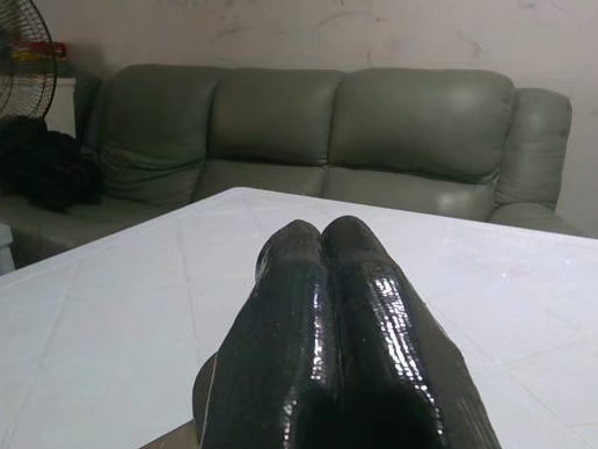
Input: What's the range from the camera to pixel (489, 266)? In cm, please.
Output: roughly 54.2 centimeters
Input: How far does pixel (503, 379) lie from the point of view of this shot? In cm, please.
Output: roughly 34.2 centimeters
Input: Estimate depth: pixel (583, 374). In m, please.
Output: roughly 0.354 meters
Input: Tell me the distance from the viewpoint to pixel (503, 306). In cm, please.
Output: roughly 45.0 centimeters
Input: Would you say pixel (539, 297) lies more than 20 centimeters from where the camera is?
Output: yes
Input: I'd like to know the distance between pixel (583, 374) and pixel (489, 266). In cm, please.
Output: roughly 19.8 centimeters
